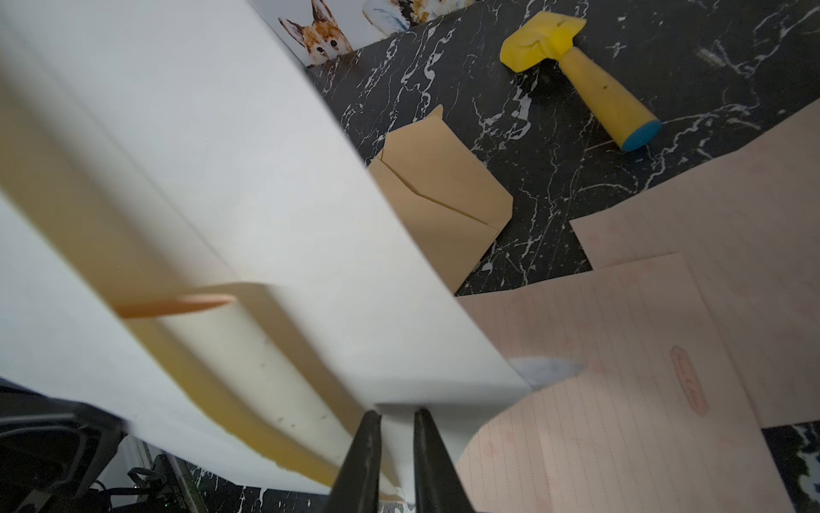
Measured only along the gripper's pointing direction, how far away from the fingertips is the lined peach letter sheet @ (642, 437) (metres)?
0.045 metres more.

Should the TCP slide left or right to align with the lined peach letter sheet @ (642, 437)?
Right for the lined peach letter sheet @ (642, 437).

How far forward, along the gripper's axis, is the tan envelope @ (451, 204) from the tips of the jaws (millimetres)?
229 millimetres.

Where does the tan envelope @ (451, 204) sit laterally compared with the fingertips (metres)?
Maybe 0.053 metres to the right.

